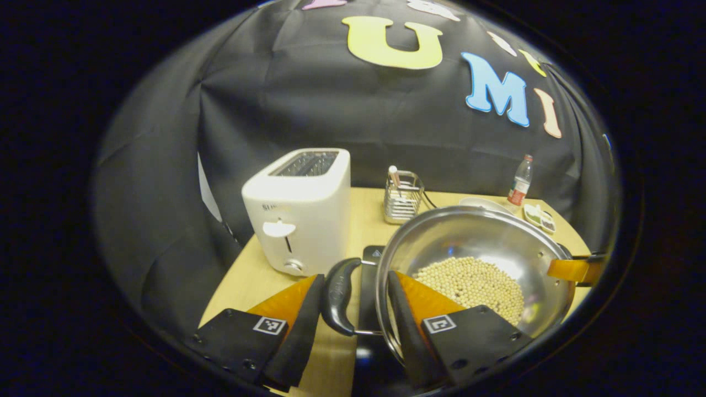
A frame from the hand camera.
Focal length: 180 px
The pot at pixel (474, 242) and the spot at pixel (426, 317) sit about 21.4cm from each other.
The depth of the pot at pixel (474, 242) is 22.2cm.
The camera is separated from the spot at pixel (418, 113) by 44.2cm.
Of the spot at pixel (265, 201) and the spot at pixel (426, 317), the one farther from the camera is the spot at pixel (265, 201).
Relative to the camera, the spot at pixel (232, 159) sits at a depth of 48.2cm.
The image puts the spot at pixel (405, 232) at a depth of 19.4cm.
